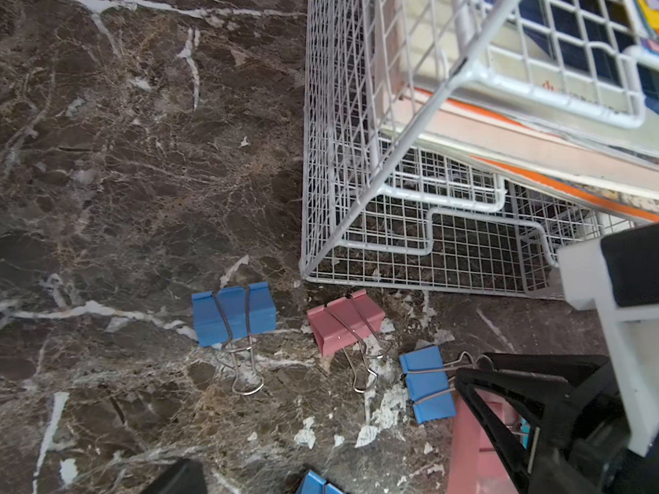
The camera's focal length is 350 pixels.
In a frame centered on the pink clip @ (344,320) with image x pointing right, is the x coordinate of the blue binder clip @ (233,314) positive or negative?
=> negative
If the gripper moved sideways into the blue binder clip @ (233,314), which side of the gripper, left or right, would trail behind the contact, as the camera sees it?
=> right
